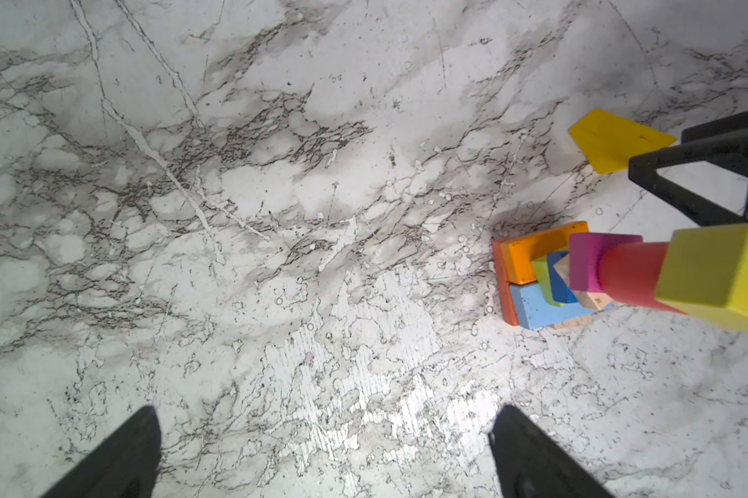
The forward offset of the yellow wedge at (615, 139) from the gripper's fingertips along the approach axis is 19 centimeters.
Along the gripper's own axes, the yellow cube at (738, 280) is offset from the fingertips by 14 centimeters right, 2 centimeters up and 4 centimeters forward.
Taken left-right from the claw, the yellow wedge at (615, 139) is located 22 centimeters right.
From the lens, the green block at (540, 277) is about 25 centimeters away.
Horizontally, the green block at (540, 277) is offset from the gripper to the right.
